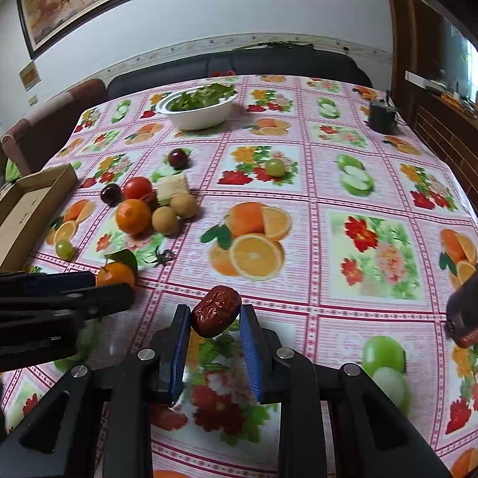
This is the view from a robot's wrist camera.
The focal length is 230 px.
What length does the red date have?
About 0.031 metres.
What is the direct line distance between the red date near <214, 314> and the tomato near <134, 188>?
About 0.186 metres.
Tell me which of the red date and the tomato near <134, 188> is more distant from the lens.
The tomato.
